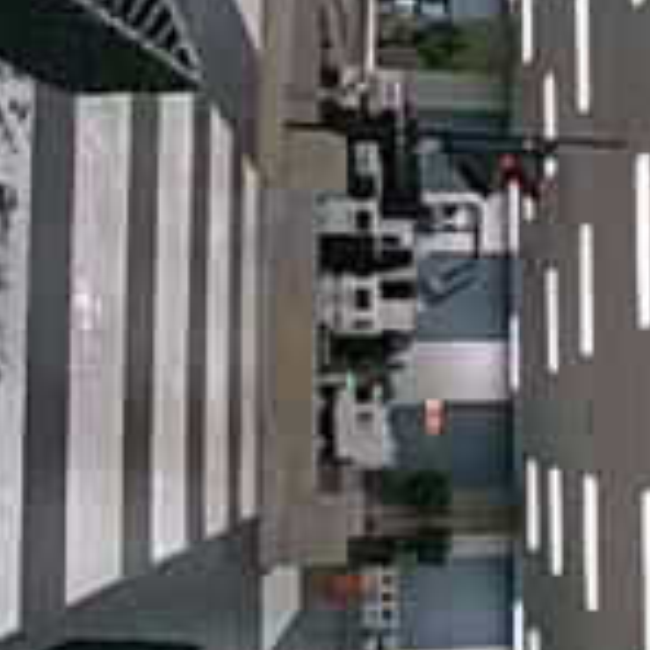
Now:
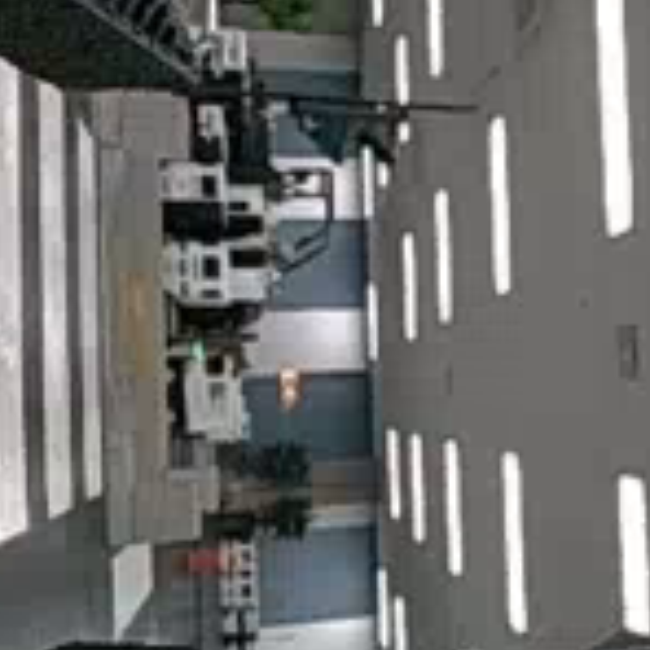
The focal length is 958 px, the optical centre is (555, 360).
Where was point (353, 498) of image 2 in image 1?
[492, 528]
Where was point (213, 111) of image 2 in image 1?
[368, 149]
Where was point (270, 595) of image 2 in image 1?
[409, 620]
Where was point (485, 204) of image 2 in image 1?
[629, 238]
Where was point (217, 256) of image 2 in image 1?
[368, 288]
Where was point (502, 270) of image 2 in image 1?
[646, 304]
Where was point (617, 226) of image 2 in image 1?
out of view
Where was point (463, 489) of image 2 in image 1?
[601, 525]
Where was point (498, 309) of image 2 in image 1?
[641, 344]
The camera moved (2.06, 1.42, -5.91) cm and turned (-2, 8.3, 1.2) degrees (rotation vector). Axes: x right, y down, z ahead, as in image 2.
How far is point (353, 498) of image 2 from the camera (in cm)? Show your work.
Same point in image 1: (492, 528)
Lens distortion: small
Corrected for the turn = (492, 528) rotated by (2, -8.3, -1.2) degrees = (354, 499)
Shift in x = 354 − 353 = 1 px, too small to triangulate
Depth by eye ≈ 1433.0 cm
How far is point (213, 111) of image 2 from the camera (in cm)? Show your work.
Same point in image 1: (368, 149)
Lens distortion: small
Corrected for the turn = (368, 149) rotated by (2, -8.3, -1.2) degrees = (211, 110)
Shift in x = 211 − 213 = -2 px, too small to triangulate
Depth by eye ≈ 883.2 cm
